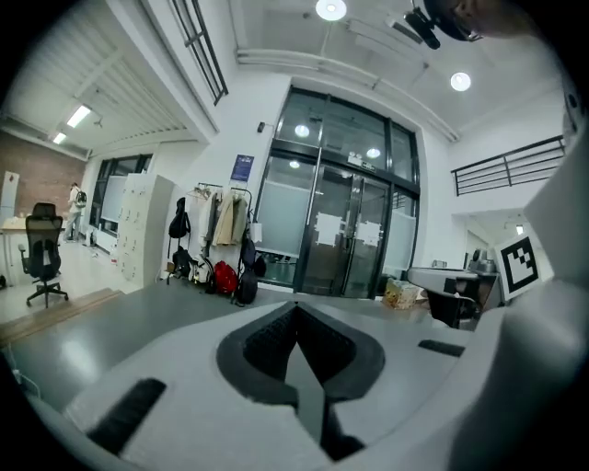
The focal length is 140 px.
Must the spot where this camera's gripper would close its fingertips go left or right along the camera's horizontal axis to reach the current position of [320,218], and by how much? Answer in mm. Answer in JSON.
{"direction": "right", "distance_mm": 469}

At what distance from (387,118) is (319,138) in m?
2.34

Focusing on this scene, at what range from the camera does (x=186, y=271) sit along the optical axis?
1.64m

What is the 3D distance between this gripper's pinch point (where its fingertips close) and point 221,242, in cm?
169.2

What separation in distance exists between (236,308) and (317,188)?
2.35 metres

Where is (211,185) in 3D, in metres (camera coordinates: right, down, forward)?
(-1.273, -0.737, 1.870)

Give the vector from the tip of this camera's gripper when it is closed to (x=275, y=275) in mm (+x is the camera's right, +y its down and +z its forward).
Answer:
(-366, 729, 2402)

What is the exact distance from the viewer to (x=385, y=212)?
2662 mm

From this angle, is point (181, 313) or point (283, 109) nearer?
point (181, 313)

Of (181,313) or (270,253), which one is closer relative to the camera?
(181,313)

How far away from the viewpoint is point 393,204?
271.8cm

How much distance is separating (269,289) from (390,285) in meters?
2.42

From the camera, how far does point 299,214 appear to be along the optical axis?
250.6cm

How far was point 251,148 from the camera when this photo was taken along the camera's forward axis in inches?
82.28

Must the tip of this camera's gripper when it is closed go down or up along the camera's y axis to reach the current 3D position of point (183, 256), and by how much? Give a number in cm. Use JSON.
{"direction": "down", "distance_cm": 27.7}

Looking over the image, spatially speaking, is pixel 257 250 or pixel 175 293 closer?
pixel 175 293

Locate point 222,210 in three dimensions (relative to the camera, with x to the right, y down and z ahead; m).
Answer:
(-0.917, -0.297, 1.628)

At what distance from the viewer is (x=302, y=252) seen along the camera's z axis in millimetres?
2476

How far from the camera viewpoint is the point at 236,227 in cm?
165.9

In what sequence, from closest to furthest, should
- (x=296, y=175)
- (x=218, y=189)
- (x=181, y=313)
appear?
(x=181, y=313) → (x=218, y=189) → (x=296, y=175)

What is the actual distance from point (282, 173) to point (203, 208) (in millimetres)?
1517

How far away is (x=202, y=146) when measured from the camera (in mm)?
2008

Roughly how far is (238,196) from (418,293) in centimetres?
408.9

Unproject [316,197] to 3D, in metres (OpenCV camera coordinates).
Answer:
(0.394, -0.674, 2.509)

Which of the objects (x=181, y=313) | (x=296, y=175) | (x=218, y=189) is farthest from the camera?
(x=296, y=175)

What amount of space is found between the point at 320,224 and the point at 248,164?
163.7 centimetres

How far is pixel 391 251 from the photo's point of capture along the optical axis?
2703mm
